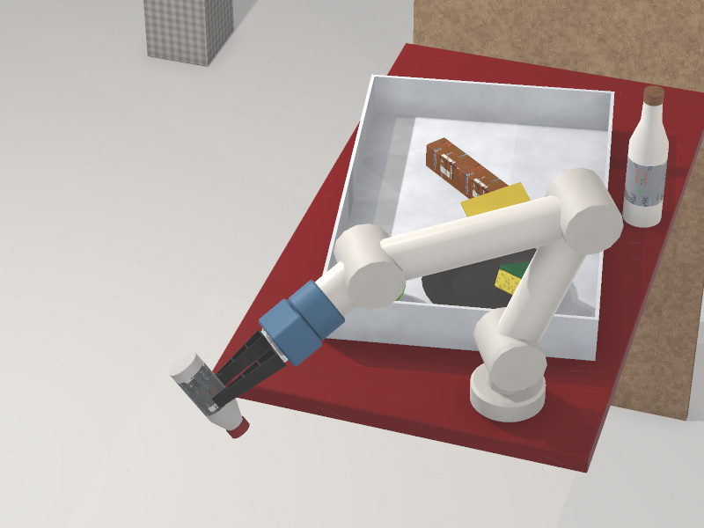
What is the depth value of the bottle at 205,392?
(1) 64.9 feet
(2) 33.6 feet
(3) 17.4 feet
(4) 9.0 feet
(4)
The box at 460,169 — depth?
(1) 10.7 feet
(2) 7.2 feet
(1)
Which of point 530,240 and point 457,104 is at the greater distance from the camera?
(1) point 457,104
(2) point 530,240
(1)
